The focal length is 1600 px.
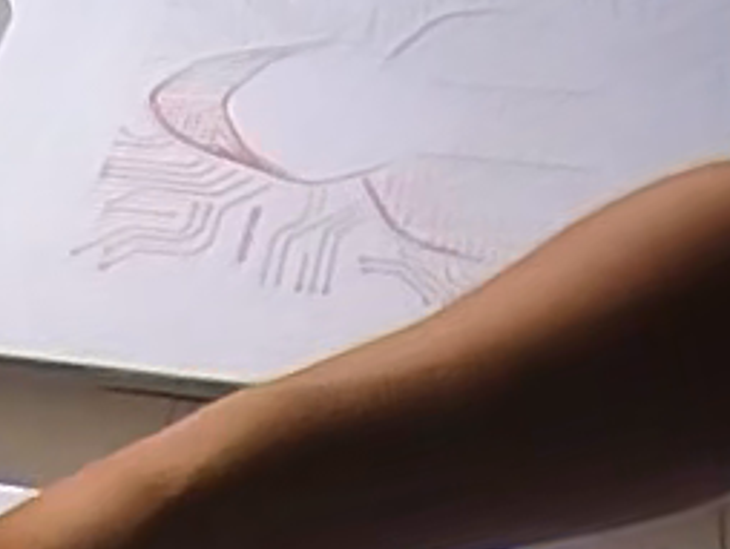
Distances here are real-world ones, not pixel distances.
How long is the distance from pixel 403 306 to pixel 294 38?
22.7 cm

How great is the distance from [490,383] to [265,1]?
1.976ft

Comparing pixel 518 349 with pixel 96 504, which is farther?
pixel 518 349

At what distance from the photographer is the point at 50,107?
0.920 m

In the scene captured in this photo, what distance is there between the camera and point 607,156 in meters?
0.911

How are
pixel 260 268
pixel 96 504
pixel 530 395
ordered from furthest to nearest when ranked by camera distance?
pixel 260 268
pixel 530 395
pixel 96 504

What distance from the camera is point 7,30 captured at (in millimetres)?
984

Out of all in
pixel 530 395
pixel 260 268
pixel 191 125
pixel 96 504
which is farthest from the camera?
pixel 191 125

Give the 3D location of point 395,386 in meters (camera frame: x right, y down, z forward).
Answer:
(0.008, 0.029, 0.427)

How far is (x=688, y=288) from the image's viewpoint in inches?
17.46

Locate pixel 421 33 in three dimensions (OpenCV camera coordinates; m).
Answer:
(0.034, -0.146, 0.968)

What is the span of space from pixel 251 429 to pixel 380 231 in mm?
446

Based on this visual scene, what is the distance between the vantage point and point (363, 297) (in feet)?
2.649

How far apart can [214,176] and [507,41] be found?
0.692 feet

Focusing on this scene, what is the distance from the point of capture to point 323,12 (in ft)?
3.194

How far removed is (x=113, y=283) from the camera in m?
0.810

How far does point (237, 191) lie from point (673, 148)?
252 millimetres

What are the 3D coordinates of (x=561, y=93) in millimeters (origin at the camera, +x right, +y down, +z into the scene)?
(114, -106, 941)

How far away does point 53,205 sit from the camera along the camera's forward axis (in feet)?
2.821

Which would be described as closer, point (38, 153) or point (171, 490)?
point (171, 490)

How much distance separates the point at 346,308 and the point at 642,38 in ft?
0.971

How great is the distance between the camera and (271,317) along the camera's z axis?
0.795m

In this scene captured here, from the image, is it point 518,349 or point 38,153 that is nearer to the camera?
point 518,349
